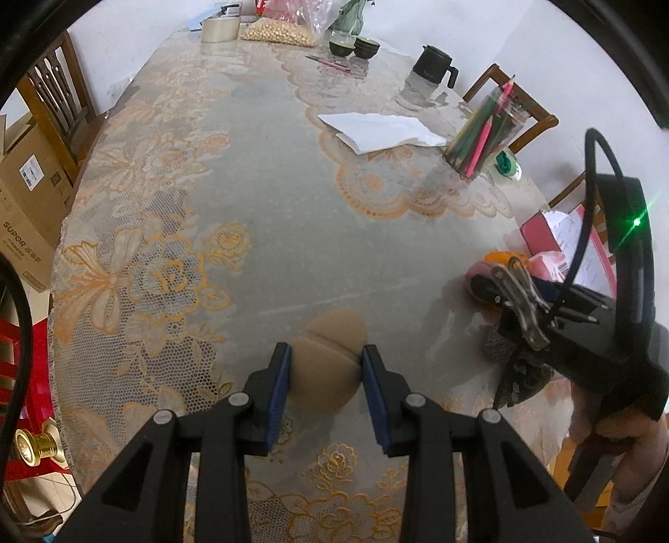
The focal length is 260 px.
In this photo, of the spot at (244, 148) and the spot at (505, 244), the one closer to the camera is the spot at (244, 148).
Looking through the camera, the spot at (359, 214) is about 20.7cm away.
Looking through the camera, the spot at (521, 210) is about 32.5cm away.
